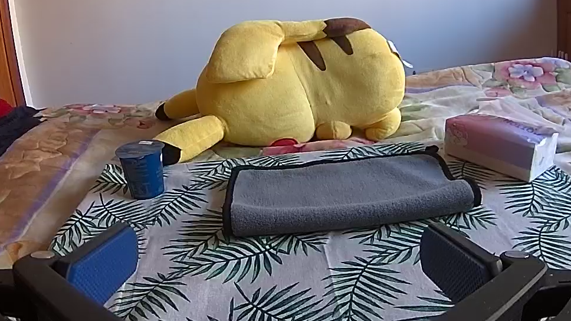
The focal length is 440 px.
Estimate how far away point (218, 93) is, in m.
0.757
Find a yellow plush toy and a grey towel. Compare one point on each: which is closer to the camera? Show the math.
Yellow plush toy: at (272, 80), depth: about 76.0 cm
Grey towel: at (312, 197), depth: about 53.4 cm
Depths: 53.4 < 76.0
Closer to the camera: grey towel
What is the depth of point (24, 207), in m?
0.561
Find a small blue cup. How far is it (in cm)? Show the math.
Location: (141, 157)
Opposite edges: (139, 141), (140, 199)
Size in the image = sqrt((140 - 139)^2 + (199 - 141)^2) = 58 px
True size: about 8.0 cm
Distance = focal length * true size / size in the image = 440 * 8.0 / 58 = 60.7 cm
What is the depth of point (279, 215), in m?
0.474
